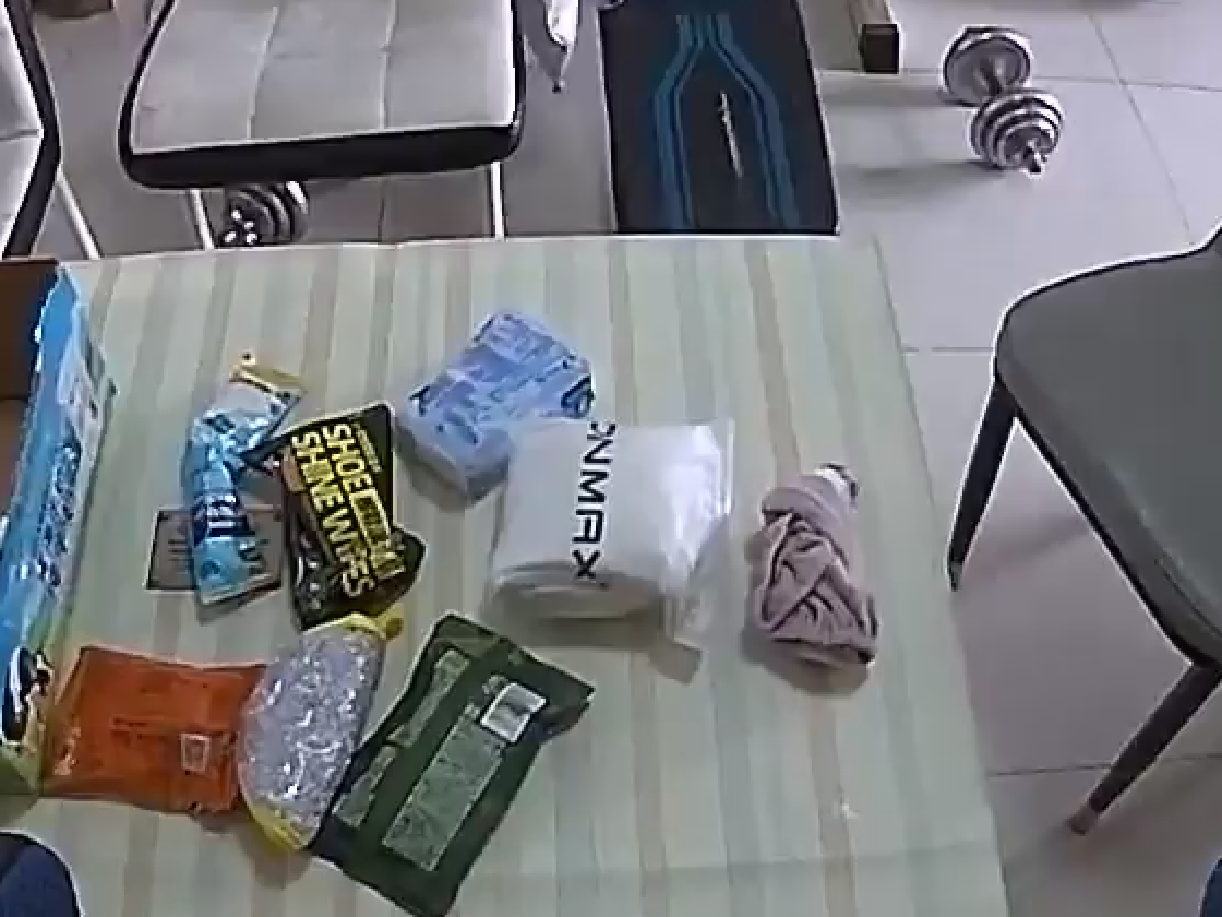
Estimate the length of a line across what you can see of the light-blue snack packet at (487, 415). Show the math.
Physical size ≈ 10.0 cm
Opposite edges: (433, 468), (563, 342)
Size in the image = sqrt((563 - 433)^2 + (468 - 342)^2) = 181 px
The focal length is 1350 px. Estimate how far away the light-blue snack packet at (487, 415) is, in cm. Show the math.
Depth = focal length * physical size / size in the image = 1350 * 10.0 / 181 = 74.6 cm
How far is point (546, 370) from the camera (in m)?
0.718
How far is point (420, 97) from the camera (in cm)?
135.4
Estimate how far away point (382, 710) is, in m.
0.631
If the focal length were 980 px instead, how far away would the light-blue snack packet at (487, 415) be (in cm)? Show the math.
Depth = focal length * physical size / size in the image = 980 * 10.0 / 181 = 54.1 cm
